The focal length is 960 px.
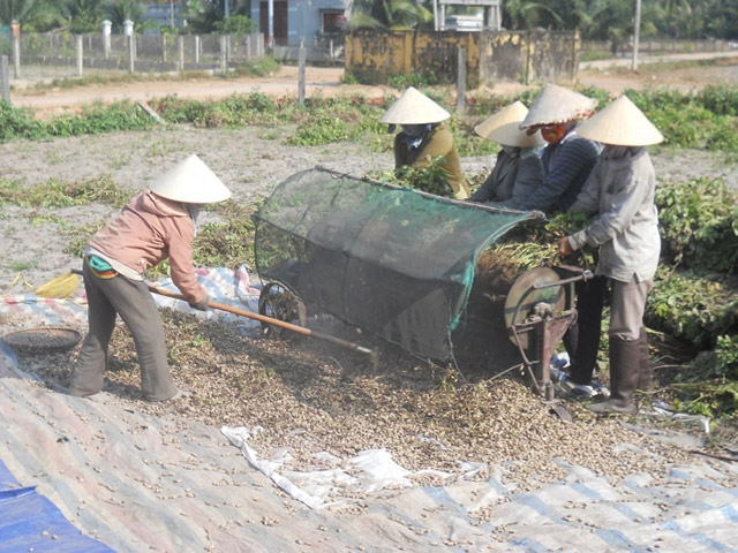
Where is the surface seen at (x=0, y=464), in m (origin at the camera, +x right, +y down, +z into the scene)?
(-1.82, 0.93, 4.75)

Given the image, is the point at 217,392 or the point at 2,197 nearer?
the point at 217,392

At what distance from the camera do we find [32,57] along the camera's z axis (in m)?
29.4

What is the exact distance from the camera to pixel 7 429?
5.16m

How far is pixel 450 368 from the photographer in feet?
19.0

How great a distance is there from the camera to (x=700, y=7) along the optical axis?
2271 inches

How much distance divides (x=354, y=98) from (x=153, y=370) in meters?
14.5

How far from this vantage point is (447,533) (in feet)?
14.2

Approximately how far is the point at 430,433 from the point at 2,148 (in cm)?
1157

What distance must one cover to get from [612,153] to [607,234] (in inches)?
19.7

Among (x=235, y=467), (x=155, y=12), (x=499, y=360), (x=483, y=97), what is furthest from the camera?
(x=155, y=12)

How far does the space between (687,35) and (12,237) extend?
54.7m

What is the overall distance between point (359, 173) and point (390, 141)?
10.2ft

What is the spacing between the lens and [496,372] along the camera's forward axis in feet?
19.7

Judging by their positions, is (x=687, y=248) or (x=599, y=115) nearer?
(x=599, y=115)

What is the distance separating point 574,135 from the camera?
20.6ft

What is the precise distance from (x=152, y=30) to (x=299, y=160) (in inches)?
1304

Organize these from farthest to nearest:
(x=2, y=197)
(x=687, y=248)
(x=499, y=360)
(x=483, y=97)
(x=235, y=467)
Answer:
1. (x=483, y=97)
2. (x=2, y=197)
3. (x=687, y=248)
4. (x=499, y=360)
5. (x=235, y=467)

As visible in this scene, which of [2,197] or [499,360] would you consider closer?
[499,360]

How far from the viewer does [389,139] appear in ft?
52.9

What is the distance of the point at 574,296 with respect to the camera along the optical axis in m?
5.95

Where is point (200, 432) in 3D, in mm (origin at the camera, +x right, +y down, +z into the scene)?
(-963, 890, 5465)

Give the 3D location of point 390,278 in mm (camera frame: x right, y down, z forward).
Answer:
(130, 11, 5859)
